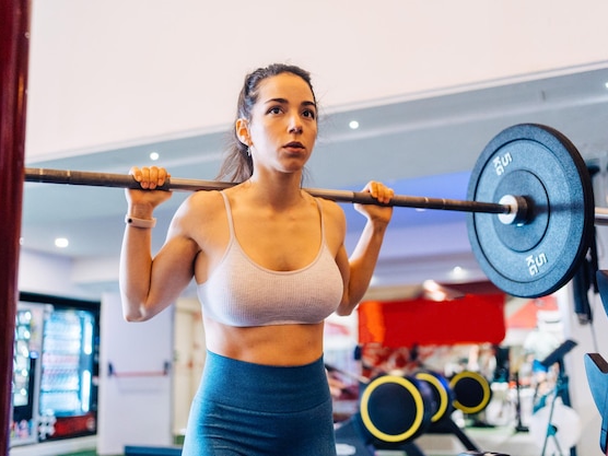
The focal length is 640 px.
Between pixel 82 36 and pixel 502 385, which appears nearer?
pixel 82 36

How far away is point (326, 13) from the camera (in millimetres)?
3596

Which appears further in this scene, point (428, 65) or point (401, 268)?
point (401, 268)

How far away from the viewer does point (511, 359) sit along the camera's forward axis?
8.86 meters

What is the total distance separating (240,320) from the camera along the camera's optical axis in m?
1.32

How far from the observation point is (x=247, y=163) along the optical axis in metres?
1.65

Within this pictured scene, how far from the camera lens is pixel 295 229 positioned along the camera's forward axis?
1.46 meters

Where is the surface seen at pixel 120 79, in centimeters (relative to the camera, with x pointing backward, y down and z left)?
(-411, -95, 117)

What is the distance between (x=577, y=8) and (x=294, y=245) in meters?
2.37

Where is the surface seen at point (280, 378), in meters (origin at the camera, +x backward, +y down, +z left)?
(-1.32, 0.31, 0.05)

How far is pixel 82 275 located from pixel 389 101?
678cm

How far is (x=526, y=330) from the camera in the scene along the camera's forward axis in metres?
9.01

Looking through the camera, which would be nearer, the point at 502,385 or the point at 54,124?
the point at 54,124

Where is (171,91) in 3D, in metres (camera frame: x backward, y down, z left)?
(-3.96, -0.84, 0.82)

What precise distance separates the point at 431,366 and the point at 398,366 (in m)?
0.47

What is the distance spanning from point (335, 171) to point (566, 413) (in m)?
2.70

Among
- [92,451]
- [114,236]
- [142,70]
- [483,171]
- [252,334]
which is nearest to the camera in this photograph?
[252,334]

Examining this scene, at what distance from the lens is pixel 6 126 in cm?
42

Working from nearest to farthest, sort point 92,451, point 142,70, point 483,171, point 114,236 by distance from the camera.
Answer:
point 483,171 < point 142,70 < point 114,236 < point 92,451

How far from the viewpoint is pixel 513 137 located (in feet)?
6.71

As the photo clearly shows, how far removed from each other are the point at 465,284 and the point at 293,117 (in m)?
7.53

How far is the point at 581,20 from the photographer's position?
10.1 ft

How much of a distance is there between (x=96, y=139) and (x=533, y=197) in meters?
2.99
